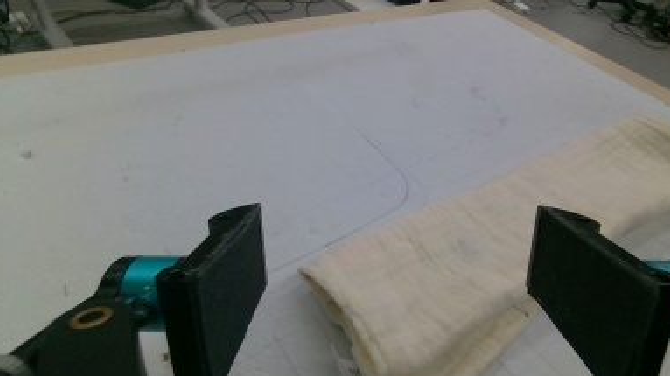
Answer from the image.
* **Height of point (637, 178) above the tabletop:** 0.018 m
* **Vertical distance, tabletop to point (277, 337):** 0.000 m
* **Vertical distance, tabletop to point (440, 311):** 0.020 m
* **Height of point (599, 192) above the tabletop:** 0.020 m
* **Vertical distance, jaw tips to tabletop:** 0.077 m
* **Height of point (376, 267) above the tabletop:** 0.019 m
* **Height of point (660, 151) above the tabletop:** 0.022 m
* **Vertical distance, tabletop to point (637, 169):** 0.017 m
